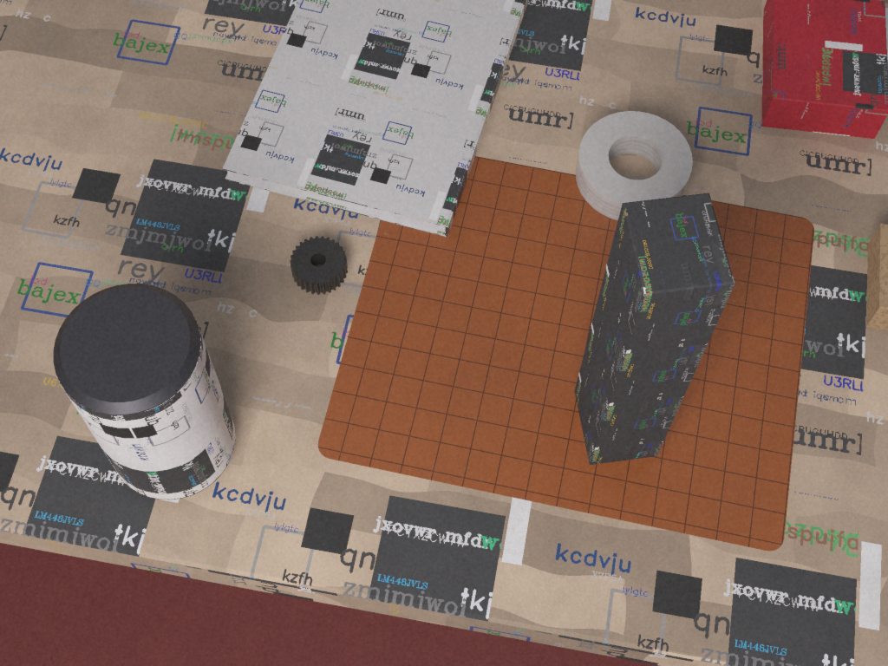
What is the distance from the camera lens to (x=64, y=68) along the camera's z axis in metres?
0.779

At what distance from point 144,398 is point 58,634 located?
1064 mm

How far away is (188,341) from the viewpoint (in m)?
0.559

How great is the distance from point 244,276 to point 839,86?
370 millimetres

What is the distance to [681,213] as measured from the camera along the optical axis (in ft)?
1.669

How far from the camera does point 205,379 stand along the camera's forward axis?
57.8cm

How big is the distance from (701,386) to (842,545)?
11.1 centimetres

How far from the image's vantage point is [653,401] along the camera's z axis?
59.4 centimetres

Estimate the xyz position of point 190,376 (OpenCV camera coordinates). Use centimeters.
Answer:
(-11.3, 2.0, 55.6)

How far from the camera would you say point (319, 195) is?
28.79 inches

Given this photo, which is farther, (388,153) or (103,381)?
(388,153)

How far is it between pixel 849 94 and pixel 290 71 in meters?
0.337

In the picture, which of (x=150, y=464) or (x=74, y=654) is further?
(x=74, y=654)

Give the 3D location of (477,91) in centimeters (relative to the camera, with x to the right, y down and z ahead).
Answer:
(2.0, -14.7, 75.9)

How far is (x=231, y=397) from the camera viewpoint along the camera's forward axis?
68.0 cm

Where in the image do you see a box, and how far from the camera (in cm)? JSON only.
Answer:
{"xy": [650, 324], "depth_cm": 51.8}

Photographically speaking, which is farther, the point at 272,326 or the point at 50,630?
the point at 50,630

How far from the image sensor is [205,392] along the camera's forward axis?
1.916 ft
